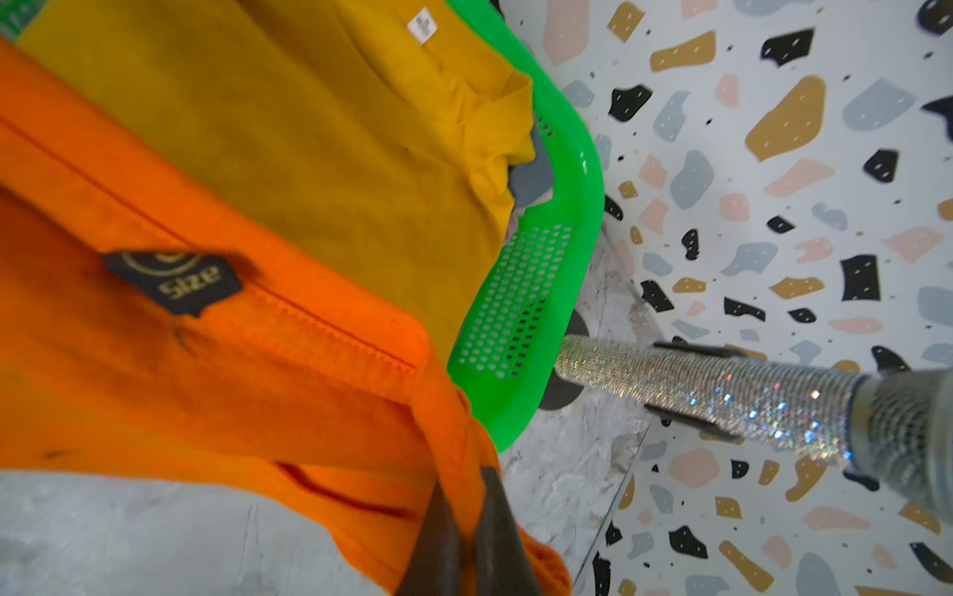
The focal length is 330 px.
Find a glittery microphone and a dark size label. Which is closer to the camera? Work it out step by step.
Glittery microphone: pixel (696, 392), depth ~ 18.5 cm
Dark size label: pixel (174, 280), depth ~ 7.0 cm
Compare the depths: 7.0 < 18.5
Answer: dark size label
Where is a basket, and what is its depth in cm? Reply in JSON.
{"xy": [515, 310], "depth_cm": 28.0}
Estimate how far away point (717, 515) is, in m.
0.416
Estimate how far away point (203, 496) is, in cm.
22.1
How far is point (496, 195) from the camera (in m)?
0.250
